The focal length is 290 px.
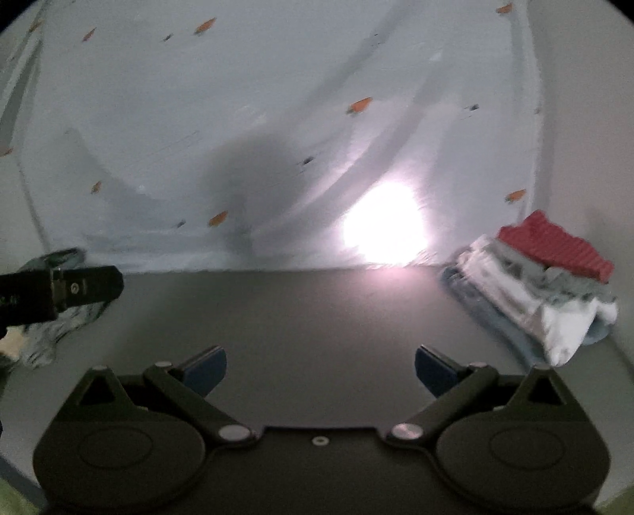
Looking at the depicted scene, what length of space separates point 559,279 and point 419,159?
44.8 centimetres

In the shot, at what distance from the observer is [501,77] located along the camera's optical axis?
53.3 cm

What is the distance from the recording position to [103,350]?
521mm

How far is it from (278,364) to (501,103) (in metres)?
0.815

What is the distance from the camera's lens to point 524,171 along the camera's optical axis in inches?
25.26

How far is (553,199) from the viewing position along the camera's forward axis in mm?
618

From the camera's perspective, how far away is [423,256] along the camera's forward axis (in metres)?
0.776

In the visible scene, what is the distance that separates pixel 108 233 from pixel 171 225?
0.296 m

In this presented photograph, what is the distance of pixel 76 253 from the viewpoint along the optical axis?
2.511ft

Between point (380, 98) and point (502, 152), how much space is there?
0.354m

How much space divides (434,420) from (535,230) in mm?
598

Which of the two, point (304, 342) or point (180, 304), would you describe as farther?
point (180, 304)

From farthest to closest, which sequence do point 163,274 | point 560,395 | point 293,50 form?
point 163,274
point 293,50
point 560,395

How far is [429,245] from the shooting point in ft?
2.530

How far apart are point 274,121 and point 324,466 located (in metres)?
0.741

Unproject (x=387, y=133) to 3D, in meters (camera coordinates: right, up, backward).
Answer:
(0.153, 0.339, -0.649)

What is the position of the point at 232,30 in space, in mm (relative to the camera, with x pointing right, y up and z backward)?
(-234, 618, -530)

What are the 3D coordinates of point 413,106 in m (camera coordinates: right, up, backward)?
(0.216, 0.404, -0.609)

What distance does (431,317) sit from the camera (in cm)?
57.3

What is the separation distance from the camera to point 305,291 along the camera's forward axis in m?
0.708

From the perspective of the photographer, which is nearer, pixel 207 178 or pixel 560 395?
pixel 560 395

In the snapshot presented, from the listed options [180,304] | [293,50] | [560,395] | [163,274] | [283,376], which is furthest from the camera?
[163,274]

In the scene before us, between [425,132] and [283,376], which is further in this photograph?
[425,132]
